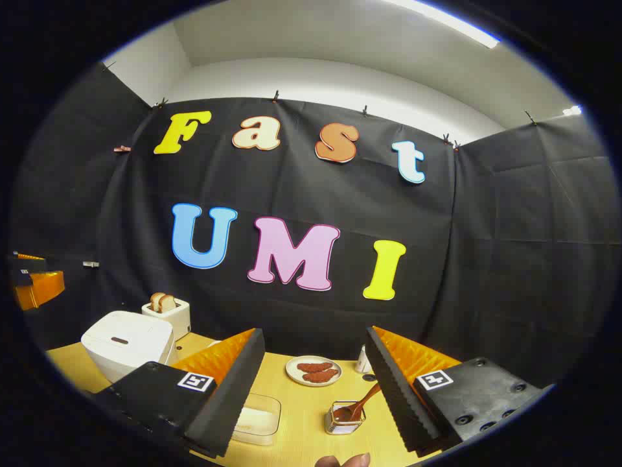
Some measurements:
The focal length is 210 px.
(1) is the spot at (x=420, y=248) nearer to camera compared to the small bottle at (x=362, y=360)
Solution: No
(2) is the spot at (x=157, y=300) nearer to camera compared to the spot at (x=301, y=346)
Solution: Yes
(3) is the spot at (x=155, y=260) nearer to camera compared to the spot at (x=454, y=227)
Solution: Yes
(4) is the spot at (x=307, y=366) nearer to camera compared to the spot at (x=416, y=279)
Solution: Yes
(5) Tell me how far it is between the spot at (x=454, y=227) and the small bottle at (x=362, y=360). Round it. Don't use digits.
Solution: Thirty-five inches
